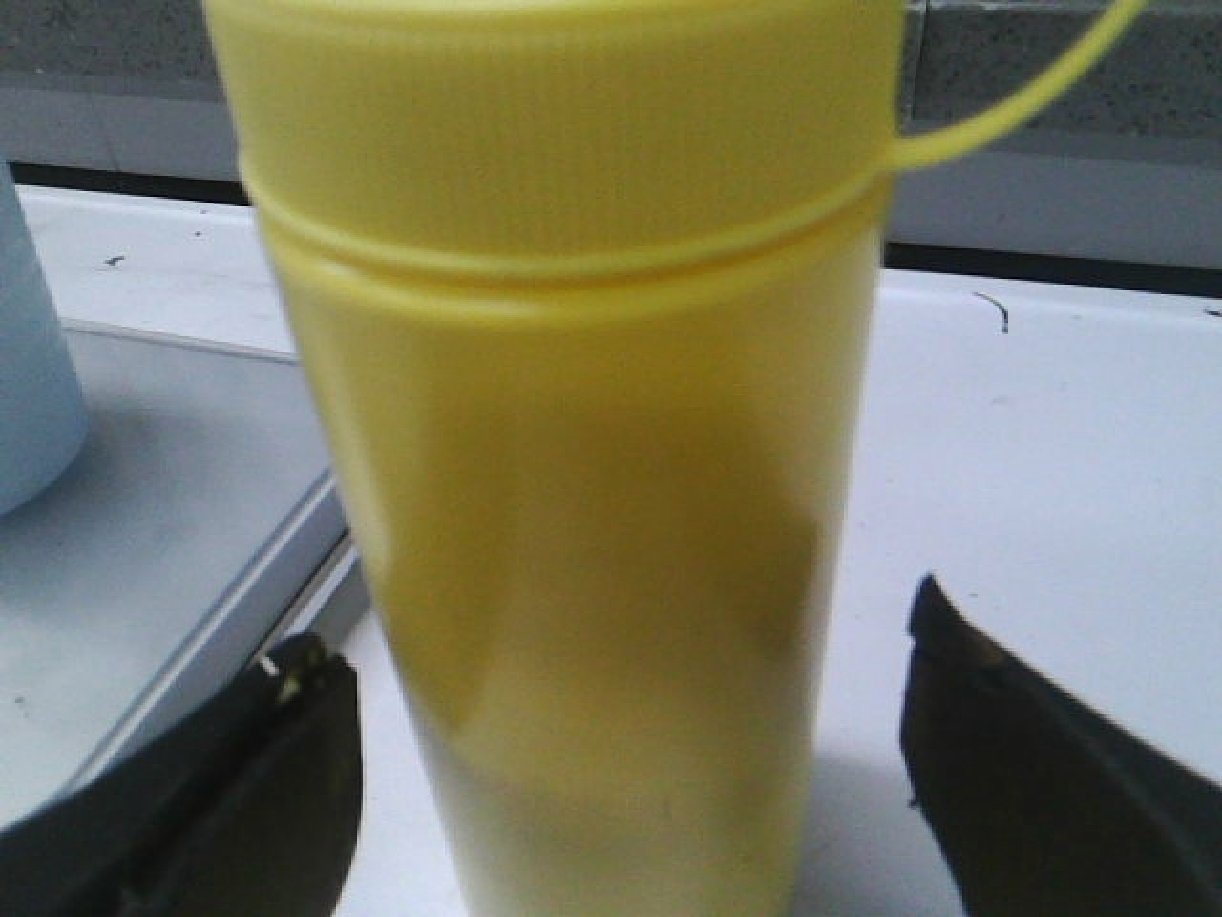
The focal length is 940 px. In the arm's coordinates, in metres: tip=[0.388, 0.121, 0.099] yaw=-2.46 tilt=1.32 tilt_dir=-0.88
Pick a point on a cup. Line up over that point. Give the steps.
Cup: at (569, 230)
Where the gripper would land: (640, 837)
Gap right in the picture ≈ -0.001 m
Gap up in the picture ≈ -0.007 m, after correcting for the viewing angle (in raw pixels, the point is above the landing spot)
Picture right, in the arm's axes = (cos(yaw), sin(yaw)) = (cos(-2.46), sin(-2.46)) = (-0.777, -0.630)
Picture up, in the arm's axes = (-sin(yaw), cos(yaw)) = (0.630, -0.777)
Move = gap right × picture right + gap up × picture up = -0.001 × (-0.777, -0.630) + (-0.007) × (0.630, -0.777) = (-0.004, 0.006) m
Goal = tip + move = (0.388, 0.121) + (-0.004, 0.006) = (0.384, 0.127) m
Length of the move = √((-0.004)² + 0.006²) = 0.007 m
Lined up before the move (within 0.02 m)? 0.007 < 0.02, so yes
